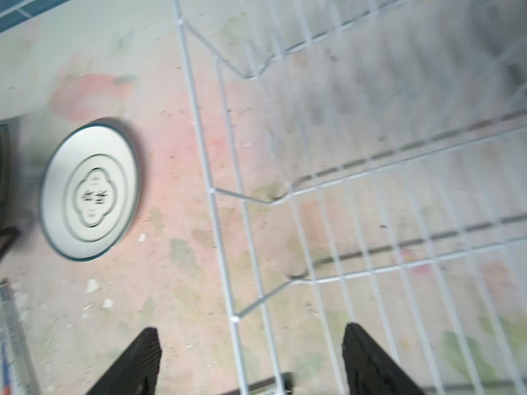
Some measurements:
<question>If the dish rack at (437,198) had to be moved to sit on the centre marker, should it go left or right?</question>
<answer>Left</answer>
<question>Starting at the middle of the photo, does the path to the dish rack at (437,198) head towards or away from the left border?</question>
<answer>Away from</answer>
